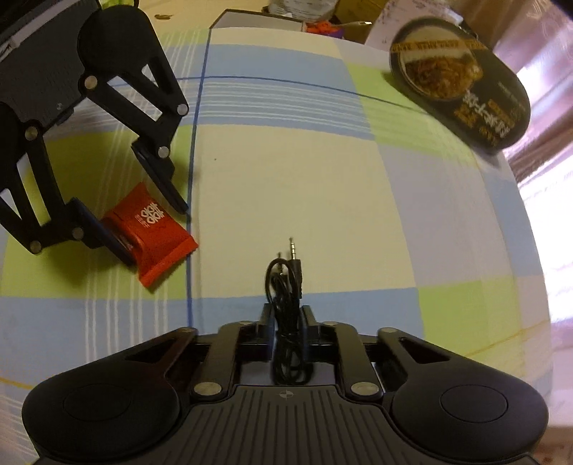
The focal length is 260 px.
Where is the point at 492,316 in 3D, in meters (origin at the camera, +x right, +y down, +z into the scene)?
(0.207, 0.069, 0.199)

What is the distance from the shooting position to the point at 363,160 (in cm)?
21.9

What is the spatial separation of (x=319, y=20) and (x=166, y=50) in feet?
2.719

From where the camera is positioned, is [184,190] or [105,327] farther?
[184,190]

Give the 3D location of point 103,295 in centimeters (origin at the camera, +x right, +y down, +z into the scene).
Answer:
(-11.0, 2.9, 13.7)

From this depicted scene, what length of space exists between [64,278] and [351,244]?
20.0 cm

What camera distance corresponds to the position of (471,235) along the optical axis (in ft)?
0.738

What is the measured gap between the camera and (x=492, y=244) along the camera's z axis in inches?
9.09

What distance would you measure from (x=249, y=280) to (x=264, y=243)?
1.04 inches

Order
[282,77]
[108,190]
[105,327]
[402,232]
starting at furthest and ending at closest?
[282,77], [402,232], [108,190], [105,327]

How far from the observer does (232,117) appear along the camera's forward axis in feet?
0.669

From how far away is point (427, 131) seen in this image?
26.4 cm

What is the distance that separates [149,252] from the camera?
0.147m

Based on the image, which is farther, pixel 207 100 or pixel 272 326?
pixel 207 100

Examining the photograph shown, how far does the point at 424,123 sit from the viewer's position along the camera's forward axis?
0.269 m

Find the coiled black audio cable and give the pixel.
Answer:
[286, 286]

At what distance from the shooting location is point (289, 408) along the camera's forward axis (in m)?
0.049

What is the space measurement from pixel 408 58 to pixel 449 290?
272mm

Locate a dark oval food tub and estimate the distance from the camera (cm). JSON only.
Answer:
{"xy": [462, 82], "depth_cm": 22.6}
